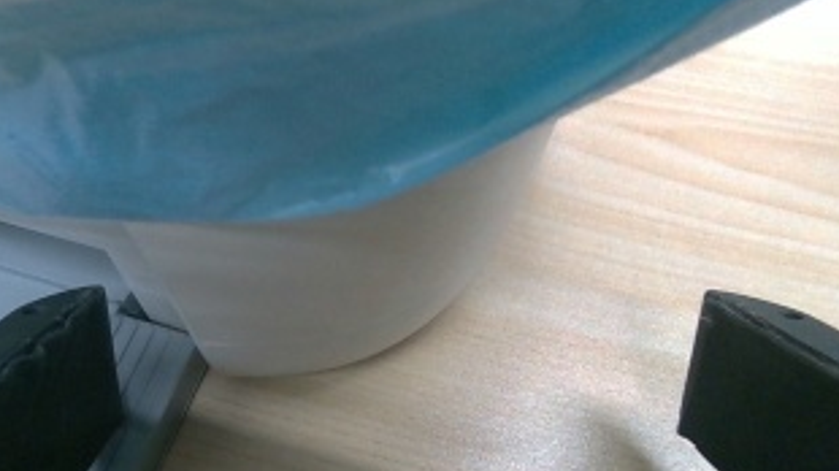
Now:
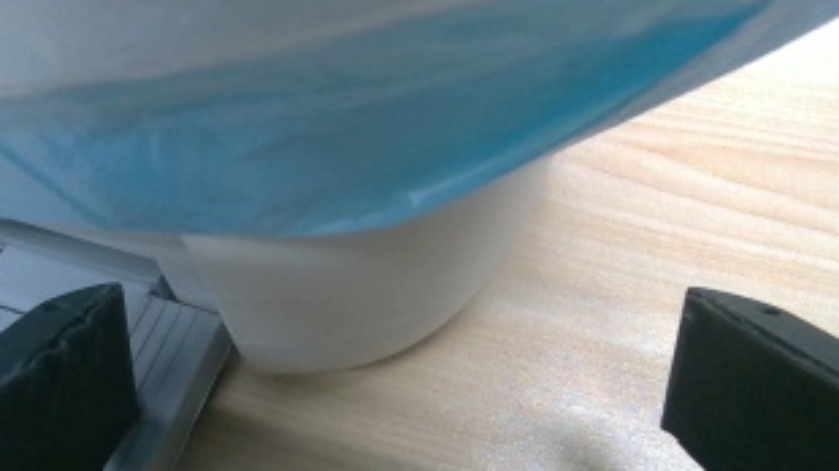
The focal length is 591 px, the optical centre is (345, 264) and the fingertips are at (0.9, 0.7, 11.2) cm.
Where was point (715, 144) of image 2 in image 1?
[715, 128]
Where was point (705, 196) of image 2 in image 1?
[705, 182]
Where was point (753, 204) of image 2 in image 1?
[756, 191]
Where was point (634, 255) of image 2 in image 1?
[632, 246]
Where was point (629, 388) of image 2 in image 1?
[629, 389]
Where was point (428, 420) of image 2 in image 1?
[413, 427]
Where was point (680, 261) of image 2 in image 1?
[681, 251]
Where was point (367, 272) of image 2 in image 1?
[344, 266]
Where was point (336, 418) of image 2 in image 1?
[312, 424]
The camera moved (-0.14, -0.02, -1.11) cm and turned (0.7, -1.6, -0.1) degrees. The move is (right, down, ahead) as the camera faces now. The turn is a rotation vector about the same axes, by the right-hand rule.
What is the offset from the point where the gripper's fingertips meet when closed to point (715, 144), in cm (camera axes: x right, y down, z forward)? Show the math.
In image 1: (715, 128)
Lens distortion: small
Without the rotation = (715, 128) rotated by (-0.7, 1.6, 0.1) degrees = (738, 134)
Disparity in x = 738 - 715 = 23 px
Pixels from centre = 738 - 345 = 393 px
Depth = (focal length * move right - pixels from centre * move ahead) / disparity = (591 * (-0.14) - 393 * (-1.11)) / 23 = (-82.74 - (-436.23)) / 23 = 353.49 / 23 = 15.4 cm
Right of the camera = (x - centre x) * depth / focal length = (715 - 345) * 15.4 / 591 = 9.6 cm
Down from the camera = (y - centre y) * depth / focal length = (144 - 264) * 15.4 / 591 = -3.1 cm
From the fingertips = (right, down, depth) - fingertips = (9.6, -3.1, 15.4) - (0.9, 0.7, 11.2) = (8.7, -3.8, 4.2) cm
Would closing now pinch that exact spot? no
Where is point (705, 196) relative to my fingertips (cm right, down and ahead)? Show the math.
In image 1: (705, 182)
Lens distortion: small
Without the rotation = (705, 182) rotated by (-0.7, 1.6, 0.1) degrees = (728, 189)
Disparity in x = 728 - 705 = 23 px
Pixels from centre = 728 - 345 = 383 px
Depth = (focal length * move right - pixels from centre * move ahead) / disparity = (591 * (-0.14) - 383 * (-1.11)) / 23 = (-82.74 - (-425.13)) / 23 = 342.39 / 23 = 14.9 cm
Right of the camera = (x - centre x) * depth / focal length = (705 - 345) * 14.9 / 591 = 9.1 cm
Down from the camera = (y - centre y) * depth / focal length = (196 - 264) * 14.9 / 591 = -1.7 cm
From the fingertips = (right, down, depth) - fingertips = (9.1, -1.7, 14.9) - (0.9, 0.7, 11.2) = (8.2, -2.4, 3.7) cm
Would closing now pinch that exact spot? no
